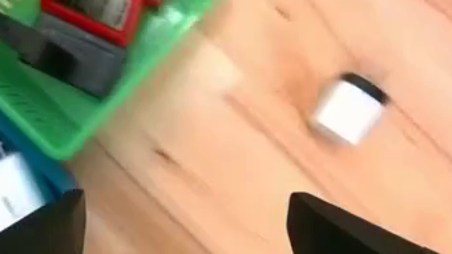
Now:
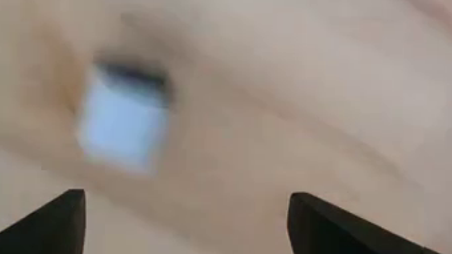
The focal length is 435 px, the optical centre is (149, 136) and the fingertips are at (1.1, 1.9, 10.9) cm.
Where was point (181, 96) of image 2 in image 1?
[388, 111]
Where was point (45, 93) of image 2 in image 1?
[287, 92]
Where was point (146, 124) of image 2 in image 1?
[368, 121]
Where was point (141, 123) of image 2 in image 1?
[366, 118]
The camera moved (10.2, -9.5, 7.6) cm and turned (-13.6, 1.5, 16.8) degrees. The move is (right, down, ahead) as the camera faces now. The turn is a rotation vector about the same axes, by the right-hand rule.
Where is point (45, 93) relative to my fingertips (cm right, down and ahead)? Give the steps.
Same point in image 1: (287, 92)
Lens distortion: small
Corrected for the turn = (287, 92) rotated by (13.6, -1.5, -16.8) degrees = (248, -54)
Shift in x = 248 − 45 = 203 px
Pixels from centre = 248 − 149 = 99 px
Depth = (focal length × move right − pixels from centre × move ahead) ÷ shift = (435 × 10.2 − 99 × 7.6) ÷ 203 = (4437 − 752.4) ÷ 203 = 3684.6 ÷ 203 = 18.2 cm
Right of the camera = (x − centre x) × depth ÷ focal length = (45 − 149) × 18.2 ÷ 435 = -4.4 cm
Down from the camera = (y − centre y) × depth ÷ focal length = (93 − 136) × 18.2 ÷ 435 = -1.8 cm
From the fingertips = (right, down, depth) − fingertips = (-4.4, -1.8, 18.2) − (1.1, 1.9, 10.9) = (-5.5, -3.7, 7.3) cm
If I closed now, would that point be between the fingertips? no
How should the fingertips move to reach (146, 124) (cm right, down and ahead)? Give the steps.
Same point in image 1: (368, 121)
Lens distortion: small
Corrected for the turn = (368, 121) rotated by (13.6, -1.5, -16.8) degrees = (336, -48)
Shift in x = 336 − 146 = 190 px
Pixels from centre = 336 − 149 = 187 px
Depth = (focal length × move right − pixels from centre × move ahead) ÷ shift = (435 × 10.2 − 187 × 7.6) ÷ 190 = (4437 − 1421.2) ÷ 190 = 3015.8 ÷ 190 = 15.9 cm
Right of the camera = (x − centre x) × depth ÷ focal length = (146 − 149) × 15.9 ÷ 435 = -0.1 cm
Down from the camera = (y − centre y) × depth ÷ focal length = (124 − 136) × 15.9 ÷ 435 = -0.4 cm
From the fingertips = (right, down, depth) − fingertips = (-0.1, -0.4, 15.9) − (1.1, 1.9, 10.9) = (-1.2, -2.3, 5.0) cm
If I closed now, would that point be between the fingertips? no
